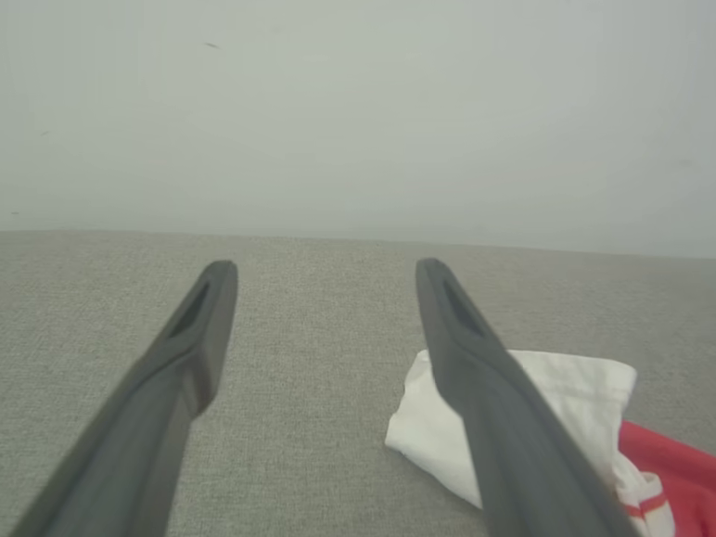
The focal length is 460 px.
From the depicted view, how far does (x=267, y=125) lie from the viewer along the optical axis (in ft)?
1.821

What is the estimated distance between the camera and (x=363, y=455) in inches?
9.70

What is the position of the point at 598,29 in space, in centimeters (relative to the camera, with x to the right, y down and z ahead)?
(29.1, -29.0, 53.3)

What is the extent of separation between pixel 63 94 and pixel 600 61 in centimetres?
65.8

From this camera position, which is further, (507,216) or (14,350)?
(507,216)

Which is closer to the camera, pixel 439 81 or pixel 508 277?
pixel 508 277

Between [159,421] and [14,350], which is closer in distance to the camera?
[159,421]

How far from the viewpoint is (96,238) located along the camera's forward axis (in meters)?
0.431

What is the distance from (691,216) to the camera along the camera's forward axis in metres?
0.692

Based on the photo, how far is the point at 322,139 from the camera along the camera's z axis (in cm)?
57.1

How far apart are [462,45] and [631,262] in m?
0.312

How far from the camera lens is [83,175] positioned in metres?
0.566

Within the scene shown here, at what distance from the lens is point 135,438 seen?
0.062 meters

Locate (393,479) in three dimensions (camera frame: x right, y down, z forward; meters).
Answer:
(0.018, 0.108, 0.237)

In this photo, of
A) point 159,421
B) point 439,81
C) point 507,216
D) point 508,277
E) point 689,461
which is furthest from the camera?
point 507,216

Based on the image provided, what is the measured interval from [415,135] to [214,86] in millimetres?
256

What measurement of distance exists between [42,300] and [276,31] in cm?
37.0

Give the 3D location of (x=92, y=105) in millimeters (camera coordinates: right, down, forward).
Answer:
(-322, -198, 521)

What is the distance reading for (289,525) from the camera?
0.213m

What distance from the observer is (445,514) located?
0.226 metres

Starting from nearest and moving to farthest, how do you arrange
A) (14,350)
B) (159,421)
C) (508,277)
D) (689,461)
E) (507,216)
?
1. (159,421)
2. (689,461)
3. (14,350)
4. (508,277)
5. (507,216)

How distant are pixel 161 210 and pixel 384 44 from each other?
36.1 centimetres

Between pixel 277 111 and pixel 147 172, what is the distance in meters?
0.190
